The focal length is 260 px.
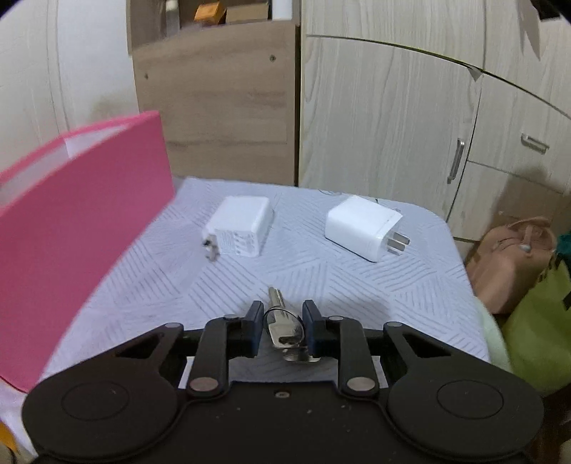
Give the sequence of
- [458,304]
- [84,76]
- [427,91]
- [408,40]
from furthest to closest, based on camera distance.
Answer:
1. [84,76]
2. [427,91]
3. [408,40]
4. [458,304]

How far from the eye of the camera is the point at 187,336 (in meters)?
0.09

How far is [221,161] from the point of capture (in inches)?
25.82

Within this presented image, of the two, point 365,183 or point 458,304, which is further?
point 365,183

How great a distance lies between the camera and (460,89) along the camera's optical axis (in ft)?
1.24

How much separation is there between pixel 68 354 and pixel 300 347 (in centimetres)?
17.0

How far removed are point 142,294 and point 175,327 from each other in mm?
125

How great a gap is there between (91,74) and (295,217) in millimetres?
1435

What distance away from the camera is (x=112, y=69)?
0.85 meters

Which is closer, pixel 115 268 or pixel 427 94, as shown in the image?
pixel 115 268

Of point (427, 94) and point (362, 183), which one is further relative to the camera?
point (362, 183)

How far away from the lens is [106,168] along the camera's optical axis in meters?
0.18

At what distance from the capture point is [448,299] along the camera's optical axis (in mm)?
178

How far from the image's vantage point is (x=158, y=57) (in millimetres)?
492

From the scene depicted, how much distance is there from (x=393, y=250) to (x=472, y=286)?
0.53 meters

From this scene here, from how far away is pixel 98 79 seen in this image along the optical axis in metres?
0.89

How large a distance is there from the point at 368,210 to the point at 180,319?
176 millimetres

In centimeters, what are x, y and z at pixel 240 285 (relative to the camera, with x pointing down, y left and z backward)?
(2.7, 3.0, -19.7)

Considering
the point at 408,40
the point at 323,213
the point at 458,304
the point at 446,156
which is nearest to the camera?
the point at 458,304

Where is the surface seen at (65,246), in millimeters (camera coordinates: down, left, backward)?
(-2, 163, -151)

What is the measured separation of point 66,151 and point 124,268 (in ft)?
0.86

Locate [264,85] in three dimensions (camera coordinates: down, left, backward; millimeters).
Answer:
(-362, 36, -506)

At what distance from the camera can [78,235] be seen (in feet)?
0.54
